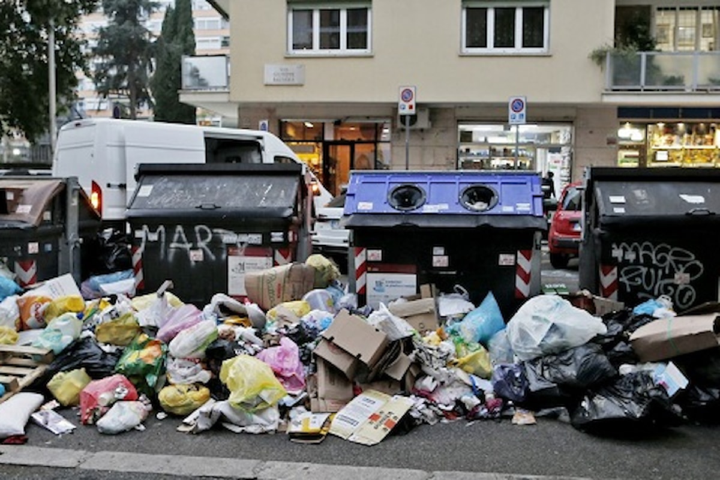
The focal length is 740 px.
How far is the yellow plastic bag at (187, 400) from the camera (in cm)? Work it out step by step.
Opposite edges: (157, 397), (210, 397)
Real span: about 34.0 cm
Span in pixels = 210 - 157 = 53 px
Distance = focal length * real span / span in pixels = 740 * 34.0 / 53 = 474.7 cm
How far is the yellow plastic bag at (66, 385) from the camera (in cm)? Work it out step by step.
Opposite edges: (56, 399), (85, 370)
Real span: about 27.9 cm
Span in pixels = sqrt((85 - 56)^2 + (399 - 370)^2) = 41 px
Distance = focal length * real span / span in pixels = 740 * 27.9 / 41 = 503.6 cm
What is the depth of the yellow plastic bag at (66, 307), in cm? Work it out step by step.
Opposite edges: (43, 313), (84, 300)
Real span: about 34.7 cm
Span in pixels = sqrt((84 - 43)^2 + (313 - 300)^2) = 43 px
Distance = focal length * real span / span in pixels = 740 * 34.7 / 43 = 597.2 cm
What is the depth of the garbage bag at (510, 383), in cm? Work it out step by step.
Opposite edges: (513, 363), (513, 402)
Real span: about 25.6 cm
Span in pixels = 402 - 363 = 39 px
Distance = focal length * real span / span in pixels = 740 * 25.6 / 39 = 485.7 cm
